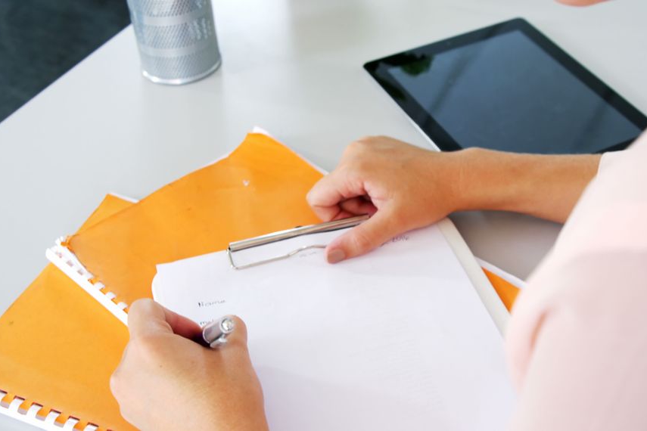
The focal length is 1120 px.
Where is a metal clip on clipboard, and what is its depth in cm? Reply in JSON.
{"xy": [288, 235], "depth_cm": 76.0}
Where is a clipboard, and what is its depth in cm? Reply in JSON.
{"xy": [347, 223], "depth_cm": 77.5}
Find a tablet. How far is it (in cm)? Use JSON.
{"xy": [507, 94], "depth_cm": 89.8}
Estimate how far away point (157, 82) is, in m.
0.91
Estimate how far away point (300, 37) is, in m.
0.97
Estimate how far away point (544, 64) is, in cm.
93.5
